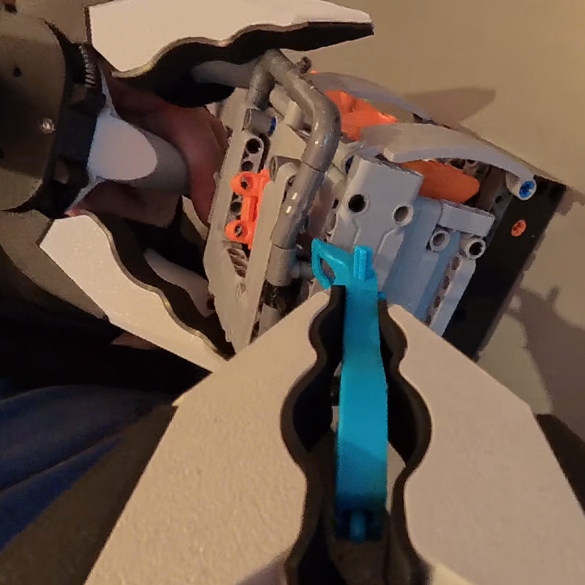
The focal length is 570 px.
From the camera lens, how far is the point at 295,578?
0.067 meters

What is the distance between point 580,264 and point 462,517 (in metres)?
0.161

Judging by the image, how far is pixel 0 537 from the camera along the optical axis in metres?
0.329

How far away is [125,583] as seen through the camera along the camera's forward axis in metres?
0.066

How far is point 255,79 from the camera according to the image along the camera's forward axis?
0.700 ft

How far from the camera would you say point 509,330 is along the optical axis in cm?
22.7

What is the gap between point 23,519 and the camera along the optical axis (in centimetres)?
33.9

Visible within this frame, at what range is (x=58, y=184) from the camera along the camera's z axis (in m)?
0.241

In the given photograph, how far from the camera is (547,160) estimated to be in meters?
0.222

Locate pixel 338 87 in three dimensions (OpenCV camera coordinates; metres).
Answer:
(0.018, -0.071, 0.212)

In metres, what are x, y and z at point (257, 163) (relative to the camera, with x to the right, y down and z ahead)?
(-0.010, -0.043, 0.205)

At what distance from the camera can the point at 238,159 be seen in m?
0.212

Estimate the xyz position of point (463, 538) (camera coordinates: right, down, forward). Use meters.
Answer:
(0.022, 0.031, 0.068)
